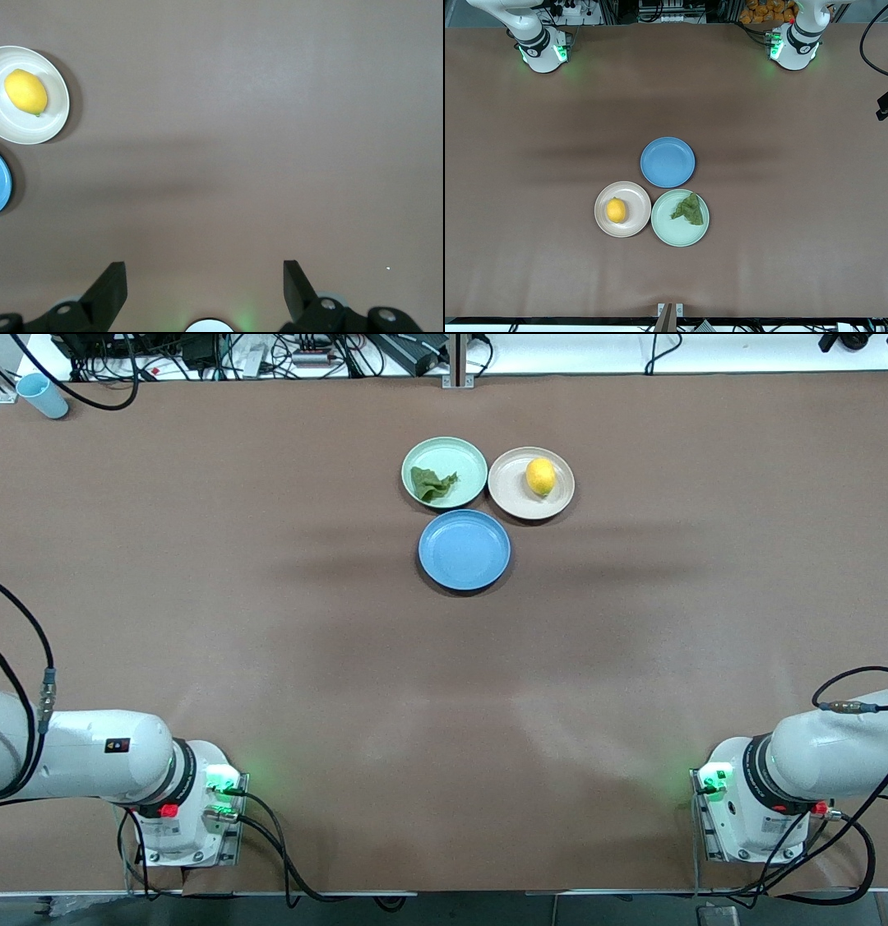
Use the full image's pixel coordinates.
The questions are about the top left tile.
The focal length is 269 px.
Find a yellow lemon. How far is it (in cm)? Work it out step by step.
Pixel: (26, 91)
Edges: (14, 105), (39, 80)
Size in the image = sqrt((39 - 14)^2 + (105 - 80)^2) = 35 px
True size ≈ 6.8 cm
Depth = focal length * true size / size in the image = 269 * 6.8 / 35 = 52.3 cm
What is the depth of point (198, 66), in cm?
57.0
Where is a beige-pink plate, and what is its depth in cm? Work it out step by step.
Pixel: (54, 116)
Edges: (34, 51), (34, 144)
Size in the image = 144 - 51 = 93 px
True size ≈ 19.2 cm
Depth = focal length * true size / size in the image = 269 * 19.2 / 93 = 55.5 cm
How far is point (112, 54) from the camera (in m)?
0.562
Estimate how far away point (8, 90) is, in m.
0.514
